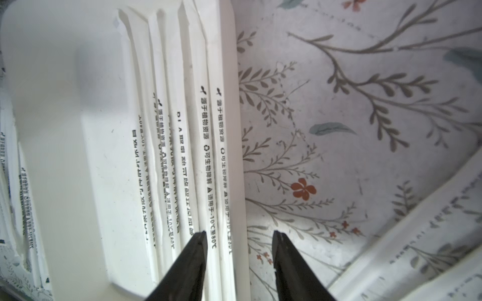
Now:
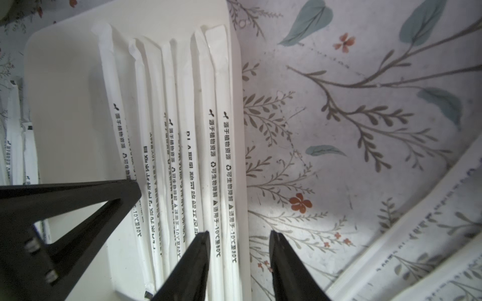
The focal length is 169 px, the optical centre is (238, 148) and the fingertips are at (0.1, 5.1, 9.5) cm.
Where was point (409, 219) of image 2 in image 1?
[429, 205]
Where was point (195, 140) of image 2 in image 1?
[186, 122]
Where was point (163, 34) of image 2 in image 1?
[149, 4]
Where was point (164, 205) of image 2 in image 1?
[156, 193]
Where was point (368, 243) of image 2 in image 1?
[380, 233]
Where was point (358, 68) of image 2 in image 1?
[371, 30]
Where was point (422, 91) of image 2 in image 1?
[450, 53]
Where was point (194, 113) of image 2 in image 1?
[185, 91]
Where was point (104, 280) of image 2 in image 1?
[100, 272]
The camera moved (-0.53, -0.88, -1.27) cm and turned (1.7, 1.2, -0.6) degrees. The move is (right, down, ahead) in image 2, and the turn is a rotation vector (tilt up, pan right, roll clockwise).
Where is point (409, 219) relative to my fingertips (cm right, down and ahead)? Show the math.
Same point in image 1: (429, 205)
Lens distortion: small
Corrected for the turn = (429, 205) rotated by (-1.7, -1.2, 0.6) degrees = (422, 211)
Shift in x = 422 - 409 = 13 px
Pixels from centre = 422 - 238 = 184 px
Depth = (focal length * move right - pixels from centre * move ahead) / shift = (169 * (-0.53) - 184 * (-1.27)) / 13 = (-89.57 - (-233.68)) / 13 = 144.11 / 13 = 11.1 cm
Right of the camera ~ 11.3 cm
Down from the camera ~ 4.4 cm
From the fingertips = (right, down, depth) - fingertips = (11.3, 4.4, 11.1) - (0.1, 5.1, 9.5) = (11.2, -0.7, 1.6) cm
Would the fingertips close on that exact spot? no
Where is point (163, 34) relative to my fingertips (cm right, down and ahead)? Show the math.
Same point in image 1: (149, 4)
Lens distortion: small
Corrected for the turn = (149, 4) rotated by (-1.7, -1.2, 0.6) degrees = (148, 10)
Shift in y = 10 - 34 = -24 px
Pixels from centre = 10 - 148 = -138 px
Depth = (focal length * move down - pixels from centre * move ahead) / shift = (169 * (-0.88) - (-138) * (-1.27)) / (-24) = (-148.72 - 175.26) / (-24) = -323.98 / (-24) = 13.5 cm
Right of the camera ~ -6.0 cm
Down from the camera ~ -8.5 cm
From the fingertips = (right, down, depth) - fingertips = (-6.0, -8.5, 13.5) - (0.1, 5.1, 9.5) = (-6.1, -13.6, 4.0) cm
Would the fingertips close on that exact spot? no
